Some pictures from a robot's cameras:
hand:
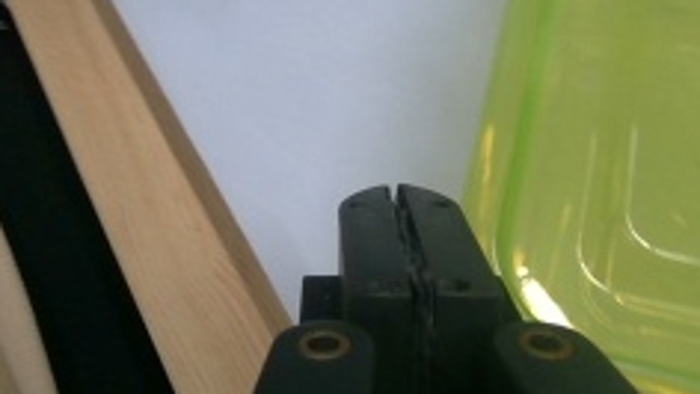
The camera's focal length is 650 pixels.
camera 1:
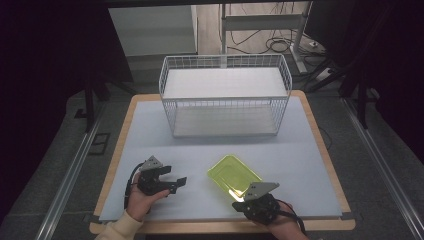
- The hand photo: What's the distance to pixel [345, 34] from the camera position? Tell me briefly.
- Maybe 19.4cm.
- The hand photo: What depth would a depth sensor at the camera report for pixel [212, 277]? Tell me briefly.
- The camera is 17.4cm from pixel [212, 277].
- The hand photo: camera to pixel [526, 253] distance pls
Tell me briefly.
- Looks like 16.3cm.
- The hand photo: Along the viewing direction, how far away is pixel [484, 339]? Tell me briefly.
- Roughly 7.7cm.
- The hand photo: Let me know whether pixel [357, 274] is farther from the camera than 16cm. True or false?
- False.
